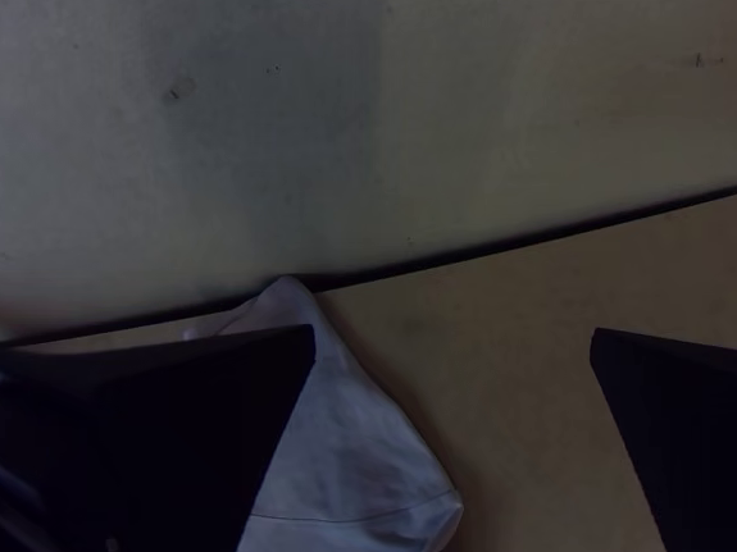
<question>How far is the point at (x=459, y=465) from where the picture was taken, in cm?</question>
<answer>Roughly 25.5 centimeters</answer>
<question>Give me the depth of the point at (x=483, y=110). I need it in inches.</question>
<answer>Roughly 7.7 inches</answer>
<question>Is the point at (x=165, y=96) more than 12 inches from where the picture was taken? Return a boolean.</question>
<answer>False</answer>
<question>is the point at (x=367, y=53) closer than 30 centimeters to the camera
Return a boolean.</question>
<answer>True</answer>
